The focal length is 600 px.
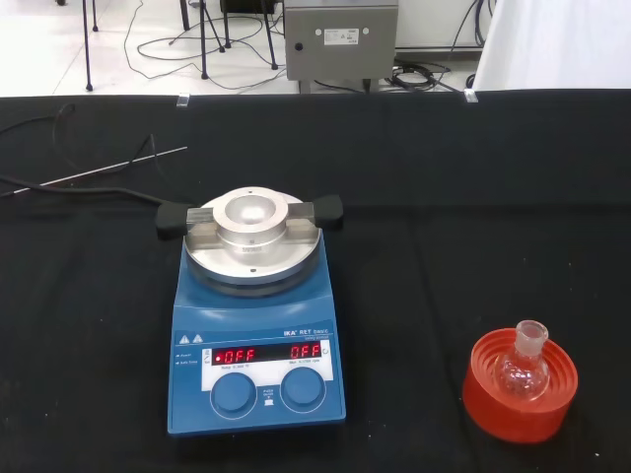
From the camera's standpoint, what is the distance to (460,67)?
8.739 ft

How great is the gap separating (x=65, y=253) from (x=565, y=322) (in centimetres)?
58.1

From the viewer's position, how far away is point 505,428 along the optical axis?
0.54 meters

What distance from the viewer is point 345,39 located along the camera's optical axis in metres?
2.21

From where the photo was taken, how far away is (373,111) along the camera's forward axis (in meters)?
1.00

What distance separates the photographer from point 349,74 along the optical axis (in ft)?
7.53

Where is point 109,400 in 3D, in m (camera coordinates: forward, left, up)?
(0.576, 0.197, -0.155)

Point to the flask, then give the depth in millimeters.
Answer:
(525, 367), 537 millimeters

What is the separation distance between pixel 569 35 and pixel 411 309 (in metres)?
1.25

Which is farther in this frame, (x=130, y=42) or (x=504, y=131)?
(x=130, y=42)

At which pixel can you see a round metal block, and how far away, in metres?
(252, 219), 0.615 metres

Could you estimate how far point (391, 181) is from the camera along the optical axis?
85.2cm

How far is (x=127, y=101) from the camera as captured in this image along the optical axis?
1018mm

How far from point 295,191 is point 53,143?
15.15 inches

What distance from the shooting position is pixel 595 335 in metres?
0.64

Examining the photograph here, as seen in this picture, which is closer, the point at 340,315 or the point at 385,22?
the point at 340,315

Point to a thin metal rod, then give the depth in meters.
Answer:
(100, 169), 0.863 meters

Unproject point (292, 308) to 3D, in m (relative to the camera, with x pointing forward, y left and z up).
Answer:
(0.590, 0.025, -0.071)

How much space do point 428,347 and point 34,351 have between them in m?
0.40

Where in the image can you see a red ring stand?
[513,422]

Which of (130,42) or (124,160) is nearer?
(124,160)
